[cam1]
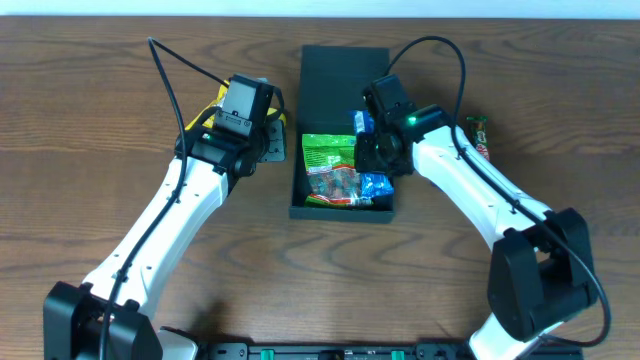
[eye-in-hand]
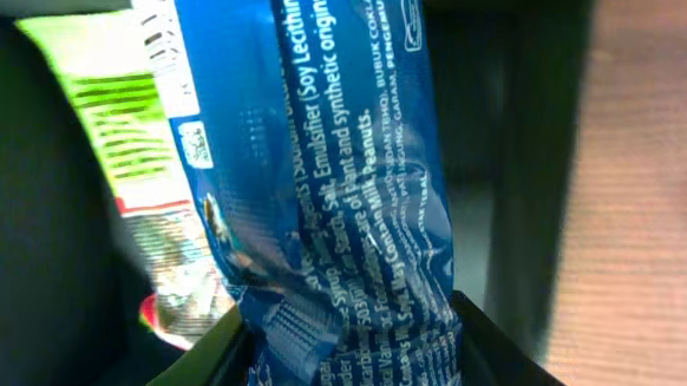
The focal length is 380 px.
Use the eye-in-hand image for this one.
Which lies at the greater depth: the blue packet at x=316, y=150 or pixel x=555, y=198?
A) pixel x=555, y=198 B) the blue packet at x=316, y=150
A
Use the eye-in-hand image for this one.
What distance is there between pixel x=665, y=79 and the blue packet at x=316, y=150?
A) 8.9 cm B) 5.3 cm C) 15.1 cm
C
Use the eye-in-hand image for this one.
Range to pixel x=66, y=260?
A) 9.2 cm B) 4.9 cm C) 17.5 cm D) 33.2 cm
C
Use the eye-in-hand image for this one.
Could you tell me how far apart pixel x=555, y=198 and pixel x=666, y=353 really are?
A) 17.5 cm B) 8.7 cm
B
